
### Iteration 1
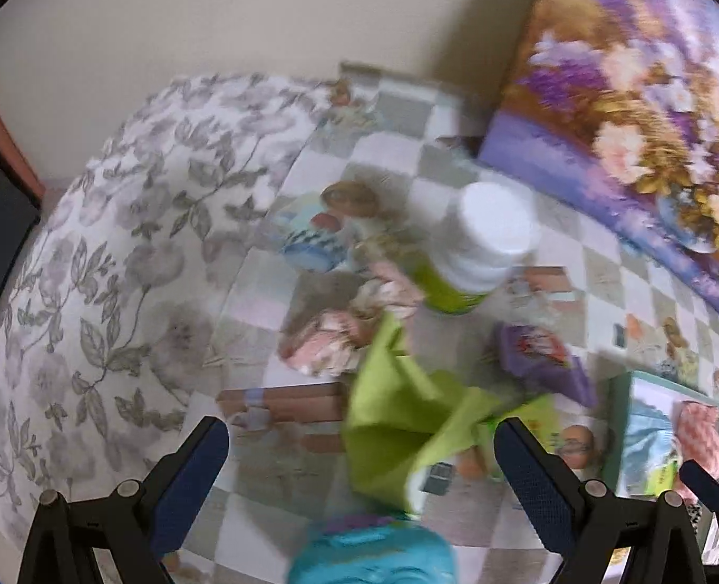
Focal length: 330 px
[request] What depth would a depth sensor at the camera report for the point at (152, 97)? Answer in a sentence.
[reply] Its depth is about 356 millimeters.
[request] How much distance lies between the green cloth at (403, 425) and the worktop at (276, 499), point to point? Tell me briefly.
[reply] About 102 millimeters, straight-line.
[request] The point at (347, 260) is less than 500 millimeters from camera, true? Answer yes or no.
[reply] Yes
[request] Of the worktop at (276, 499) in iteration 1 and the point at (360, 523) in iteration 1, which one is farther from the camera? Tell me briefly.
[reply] The worktop at (276, 499) in iteration 1.

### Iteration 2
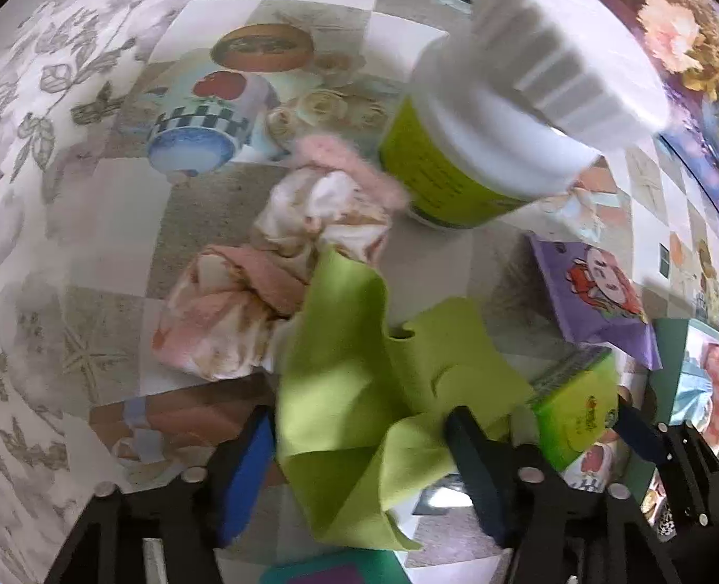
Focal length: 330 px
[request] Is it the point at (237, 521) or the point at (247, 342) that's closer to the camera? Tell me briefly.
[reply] Going with the point at (237, 521).

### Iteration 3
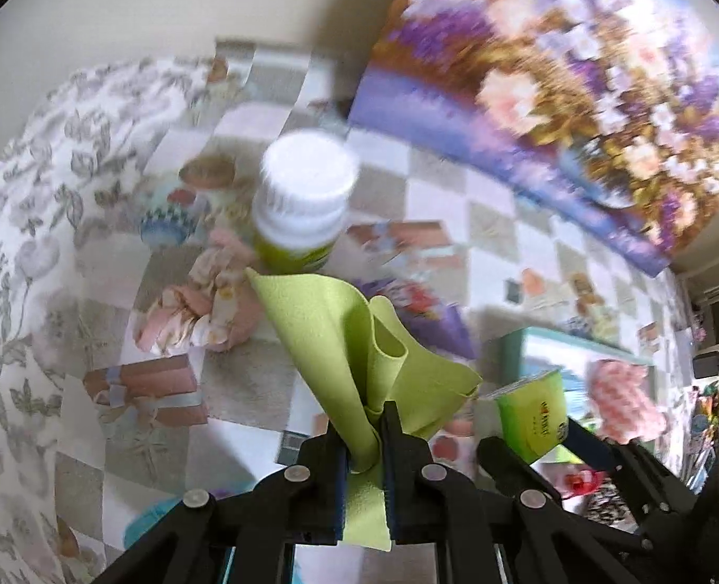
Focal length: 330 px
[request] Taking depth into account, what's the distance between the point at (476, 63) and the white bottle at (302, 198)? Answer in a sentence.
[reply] That's roughly 248 millimeters.
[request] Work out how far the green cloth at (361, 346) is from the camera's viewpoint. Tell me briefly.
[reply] Close to 115 millimeters.
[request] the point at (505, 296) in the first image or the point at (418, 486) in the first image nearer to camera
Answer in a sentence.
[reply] The closer one is the point at (418, 486) in the first image.
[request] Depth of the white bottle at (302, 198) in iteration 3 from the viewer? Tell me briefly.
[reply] Around 148 millimeters.
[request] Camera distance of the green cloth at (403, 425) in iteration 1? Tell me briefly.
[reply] Roughly 196 millimeters from the viewpoint.
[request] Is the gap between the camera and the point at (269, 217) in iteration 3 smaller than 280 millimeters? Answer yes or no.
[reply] Yes
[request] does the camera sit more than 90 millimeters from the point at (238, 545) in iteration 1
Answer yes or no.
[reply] Yes
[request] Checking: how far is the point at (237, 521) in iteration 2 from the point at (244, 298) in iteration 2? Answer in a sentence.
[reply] My estimate is 65 millimeters.
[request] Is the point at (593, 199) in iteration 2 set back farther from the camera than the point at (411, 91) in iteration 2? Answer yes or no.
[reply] Yes
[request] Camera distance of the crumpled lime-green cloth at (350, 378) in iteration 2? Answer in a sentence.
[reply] It's roughly 96 millimeters from the lens.
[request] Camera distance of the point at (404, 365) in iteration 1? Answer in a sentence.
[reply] It's about 189 millimeters away.
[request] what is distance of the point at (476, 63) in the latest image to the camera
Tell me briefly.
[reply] 243 millimeters or so.
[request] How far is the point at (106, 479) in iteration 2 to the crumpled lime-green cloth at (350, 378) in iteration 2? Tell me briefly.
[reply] Roughly 133 millimeters in a straight line.
